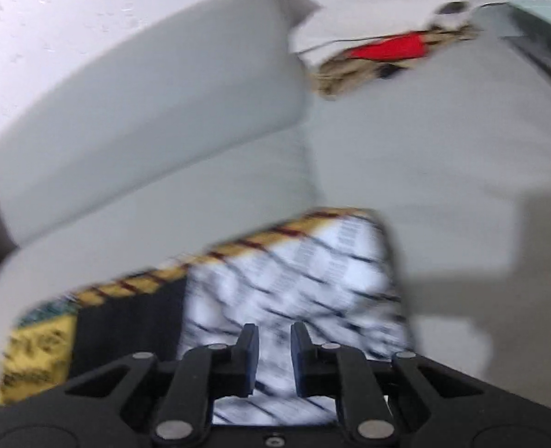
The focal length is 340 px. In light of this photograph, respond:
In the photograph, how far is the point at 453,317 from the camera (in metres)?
0.212

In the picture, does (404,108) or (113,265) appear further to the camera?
(113,265)

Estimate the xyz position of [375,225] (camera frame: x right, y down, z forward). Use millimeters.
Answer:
(89, 1, 299)

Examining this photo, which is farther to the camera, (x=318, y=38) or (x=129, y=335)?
(x=318, y=38)

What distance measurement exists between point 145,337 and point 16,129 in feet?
2.131

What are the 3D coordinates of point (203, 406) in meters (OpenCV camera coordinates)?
(-0.015, 0.036, 0.062)

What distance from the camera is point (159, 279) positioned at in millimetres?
316

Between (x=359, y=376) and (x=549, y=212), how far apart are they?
0.771 ft

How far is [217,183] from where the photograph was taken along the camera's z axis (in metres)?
0.508

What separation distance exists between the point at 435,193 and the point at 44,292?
0.593 meters

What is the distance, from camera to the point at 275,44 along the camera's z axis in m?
0.499

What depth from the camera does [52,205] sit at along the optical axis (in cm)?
66.1

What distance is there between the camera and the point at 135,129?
1.893ft

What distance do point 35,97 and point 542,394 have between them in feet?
3.247

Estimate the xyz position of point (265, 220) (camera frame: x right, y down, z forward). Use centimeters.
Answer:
(-1.2, -0.5, 40.9)

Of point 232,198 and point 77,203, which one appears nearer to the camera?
point 232,198

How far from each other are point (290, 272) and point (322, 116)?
27.0 cm

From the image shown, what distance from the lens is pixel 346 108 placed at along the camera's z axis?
0.421 meters

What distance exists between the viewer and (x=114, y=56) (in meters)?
0.525

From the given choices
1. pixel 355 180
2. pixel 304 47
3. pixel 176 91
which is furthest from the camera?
pixel 176 91

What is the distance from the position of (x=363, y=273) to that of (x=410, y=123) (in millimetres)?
187

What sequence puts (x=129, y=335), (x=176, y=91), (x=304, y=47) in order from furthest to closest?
(x=176, y=91) > (x=304, y=47) > (x=129, y=335)

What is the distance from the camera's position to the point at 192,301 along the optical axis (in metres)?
0.280
